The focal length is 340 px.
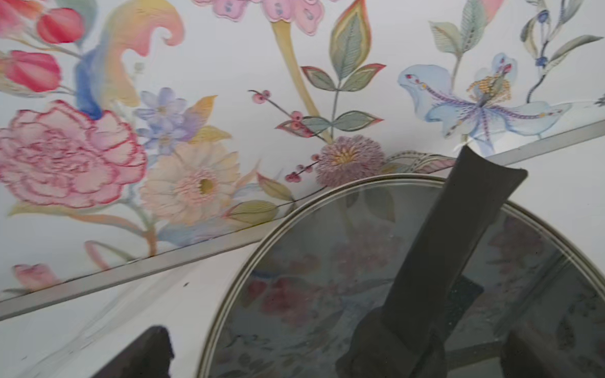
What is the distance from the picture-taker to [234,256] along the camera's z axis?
44.5 cm

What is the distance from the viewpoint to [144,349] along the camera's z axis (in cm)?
9.3

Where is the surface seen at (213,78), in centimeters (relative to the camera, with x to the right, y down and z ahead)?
(-8.5, -10.1, 33.5)

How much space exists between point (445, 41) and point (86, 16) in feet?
1.062

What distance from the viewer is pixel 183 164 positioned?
0.405 m

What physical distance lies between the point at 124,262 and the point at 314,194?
0.280 meters

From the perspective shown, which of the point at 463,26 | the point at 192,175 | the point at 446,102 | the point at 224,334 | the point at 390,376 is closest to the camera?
the point at 390,376

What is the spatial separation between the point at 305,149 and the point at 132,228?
245mm

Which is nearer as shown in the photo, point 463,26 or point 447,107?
point 463,26

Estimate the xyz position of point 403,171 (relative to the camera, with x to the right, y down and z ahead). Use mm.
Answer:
(137, -24, 448)

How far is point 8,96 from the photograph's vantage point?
32.7 cm

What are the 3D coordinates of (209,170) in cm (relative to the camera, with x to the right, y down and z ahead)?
(-10.7, -2.3, 41.6)

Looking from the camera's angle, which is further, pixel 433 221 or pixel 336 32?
pixel 336 32

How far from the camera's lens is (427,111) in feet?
1.283

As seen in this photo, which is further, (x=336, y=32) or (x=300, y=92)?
(x=300, y=92)

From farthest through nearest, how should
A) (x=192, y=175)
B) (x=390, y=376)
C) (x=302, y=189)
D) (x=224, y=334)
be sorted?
(x=302, y=189)
(x=192, y=175)
(x=224, y=334)
(x=390, y=376)

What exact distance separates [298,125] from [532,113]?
0.301 metres

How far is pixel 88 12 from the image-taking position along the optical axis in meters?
0.282

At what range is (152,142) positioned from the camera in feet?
1.246

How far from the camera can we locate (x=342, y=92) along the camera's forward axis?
361mm

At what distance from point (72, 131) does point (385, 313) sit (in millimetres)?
339

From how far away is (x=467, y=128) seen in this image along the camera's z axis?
0.415 meters

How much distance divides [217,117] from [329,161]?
0.142 m
